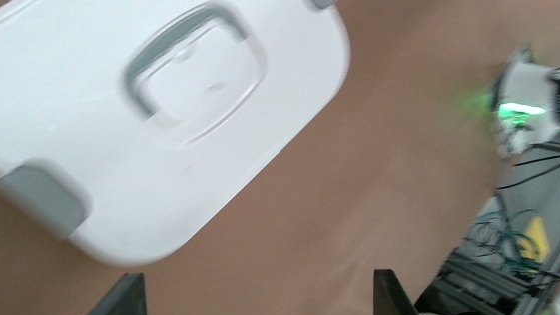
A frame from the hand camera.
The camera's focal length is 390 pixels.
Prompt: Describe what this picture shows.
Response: A white plastic lid or container with grey corner clips and a grey-edged handle sits on a brown surface, with two dark gripper fingers at the bottom edge and a white device with a green light, cables and a yellow object at the right.

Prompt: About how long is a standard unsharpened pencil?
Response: A standard unsharpened pencil is about 19 centimetres long.

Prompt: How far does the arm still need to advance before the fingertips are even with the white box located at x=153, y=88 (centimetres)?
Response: ~17.1 centimeters.

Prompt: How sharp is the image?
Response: Somewhat blurry and soft.

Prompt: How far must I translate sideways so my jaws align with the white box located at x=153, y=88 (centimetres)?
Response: 10.3 centimeters left.

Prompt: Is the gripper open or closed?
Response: The gripper is open, with its two dark fingers spread well apart.

